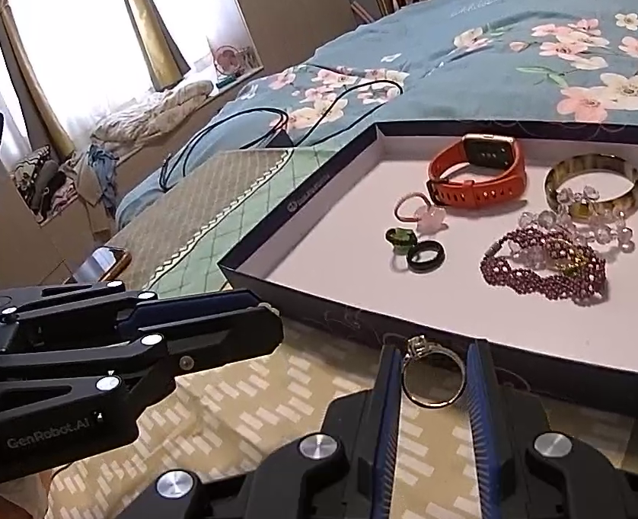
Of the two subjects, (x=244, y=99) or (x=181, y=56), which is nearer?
(x=244, y=99)

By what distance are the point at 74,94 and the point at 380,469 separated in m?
2.641

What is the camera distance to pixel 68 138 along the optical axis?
2.124 m

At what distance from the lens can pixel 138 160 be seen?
83.28 inches

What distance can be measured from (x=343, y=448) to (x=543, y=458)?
0.036 metres

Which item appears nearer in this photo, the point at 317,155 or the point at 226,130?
the point at 317,155

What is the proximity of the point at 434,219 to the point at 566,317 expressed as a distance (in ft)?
0.372

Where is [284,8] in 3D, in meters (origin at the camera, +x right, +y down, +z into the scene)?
(-0.269, -1.441, 2.460)

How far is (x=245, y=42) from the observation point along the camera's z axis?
95.29 inches

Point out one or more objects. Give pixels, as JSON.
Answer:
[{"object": "gold bangle", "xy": [594, 184]}, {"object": "silver ring", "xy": [434, 376]}, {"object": "orange watch", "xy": [480, 172]}, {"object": "purple bead bracelet", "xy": [543, 267]}]

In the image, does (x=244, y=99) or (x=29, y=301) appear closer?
(x=29, y=301)

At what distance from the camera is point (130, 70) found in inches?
92.50

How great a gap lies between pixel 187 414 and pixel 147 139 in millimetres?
2113

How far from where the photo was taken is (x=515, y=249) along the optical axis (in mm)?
233

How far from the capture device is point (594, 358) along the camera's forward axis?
170 mm

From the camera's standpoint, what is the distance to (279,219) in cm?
32.7

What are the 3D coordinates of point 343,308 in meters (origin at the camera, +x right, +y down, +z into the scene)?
(0.011, 0.023, 0.220)

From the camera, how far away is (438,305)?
0.236 meters
